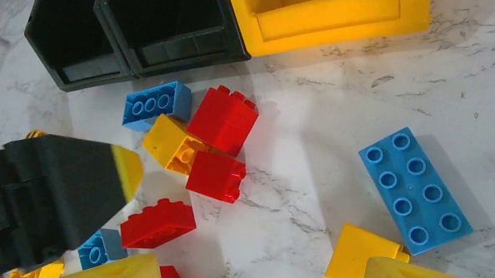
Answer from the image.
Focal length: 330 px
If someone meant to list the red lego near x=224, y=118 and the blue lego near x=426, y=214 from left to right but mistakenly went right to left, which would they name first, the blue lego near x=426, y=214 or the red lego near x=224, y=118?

the blue lego

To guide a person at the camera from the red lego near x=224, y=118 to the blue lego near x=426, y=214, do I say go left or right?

right

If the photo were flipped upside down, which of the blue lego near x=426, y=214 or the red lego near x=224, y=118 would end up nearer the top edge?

the blue lego

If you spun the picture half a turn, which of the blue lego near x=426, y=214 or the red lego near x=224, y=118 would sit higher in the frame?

the blue lego

